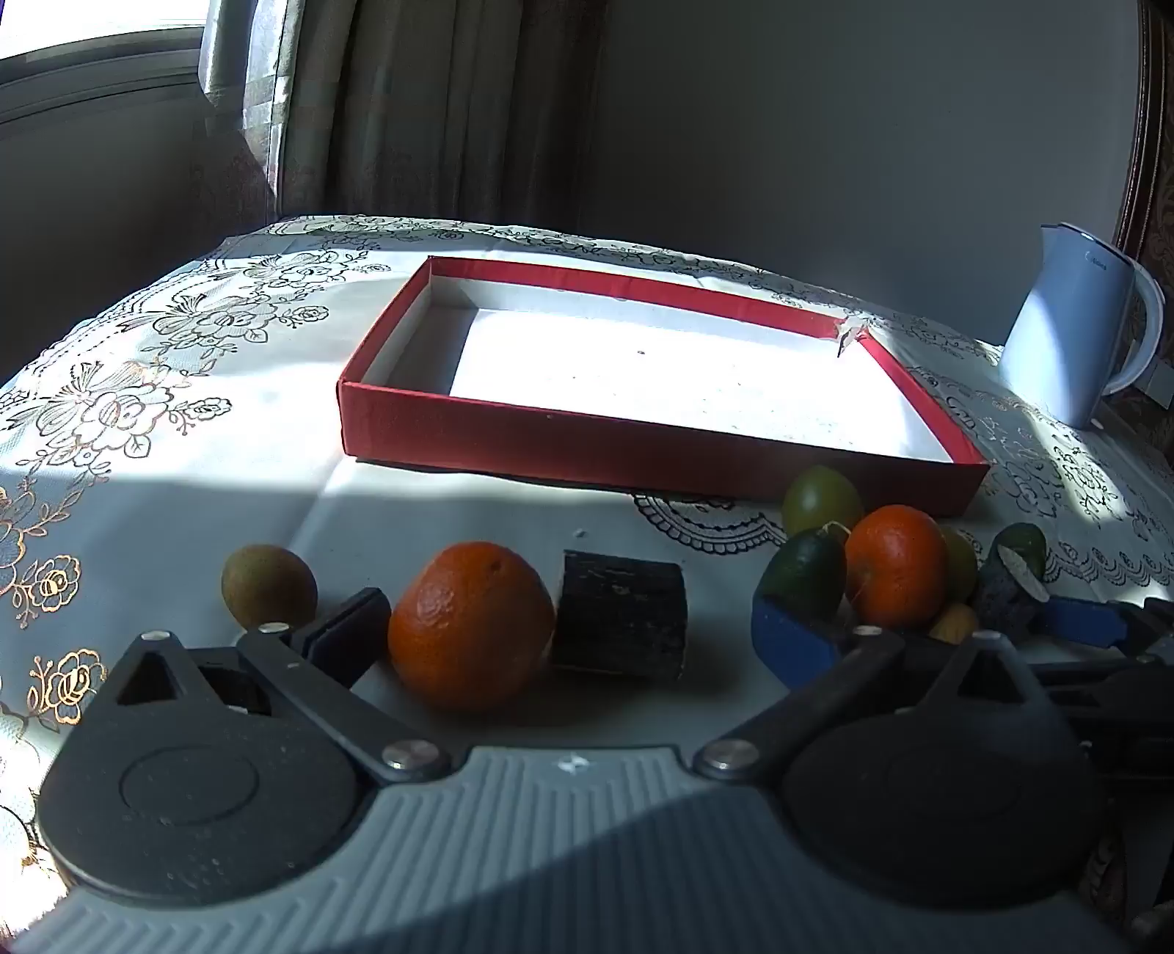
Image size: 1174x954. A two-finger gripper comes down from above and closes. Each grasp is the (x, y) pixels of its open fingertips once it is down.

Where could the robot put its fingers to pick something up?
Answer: [[451, 776], [554, 558]]

